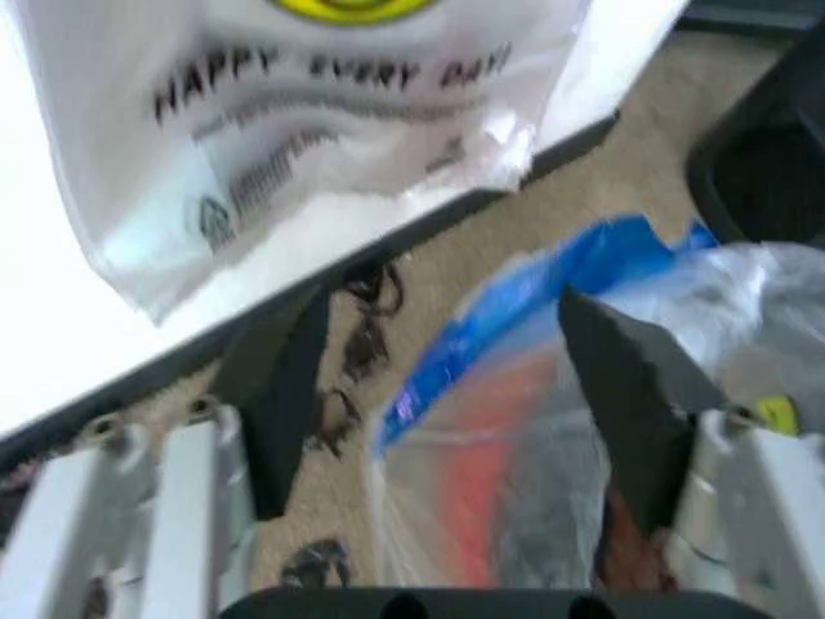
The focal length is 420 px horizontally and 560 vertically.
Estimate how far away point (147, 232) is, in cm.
23.8
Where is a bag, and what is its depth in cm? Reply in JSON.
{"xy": [199, 116], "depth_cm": 23.1}
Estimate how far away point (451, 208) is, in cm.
56.4
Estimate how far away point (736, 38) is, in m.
0.884
